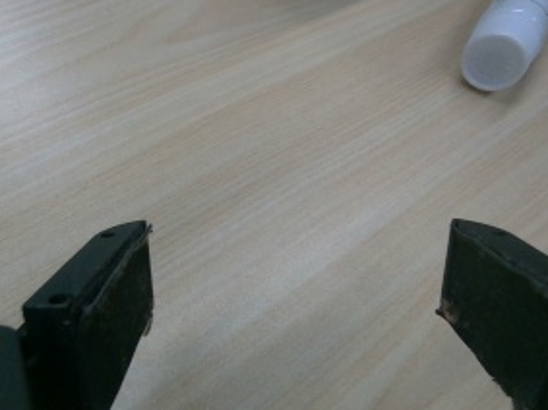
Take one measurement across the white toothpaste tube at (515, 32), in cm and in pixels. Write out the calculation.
True size ≈ 2.8 cm
Edges: (483, 16), (542, 46)
Apparent size = √((542 − 483)² + (46 − 16)²) = 66 px
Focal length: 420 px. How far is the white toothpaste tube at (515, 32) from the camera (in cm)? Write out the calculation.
Depth = focal length × true size / apparent size = 420 × 2.8 / 66 = 17.8 cm
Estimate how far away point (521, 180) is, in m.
0.167
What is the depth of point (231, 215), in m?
0.149
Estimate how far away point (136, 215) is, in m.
0.147
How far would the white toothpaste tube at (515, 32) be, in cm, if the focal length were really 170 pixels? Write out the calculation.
Depth = focal length × true size / apparent size = 170 × 2.8 / 66 = 7.2 cm
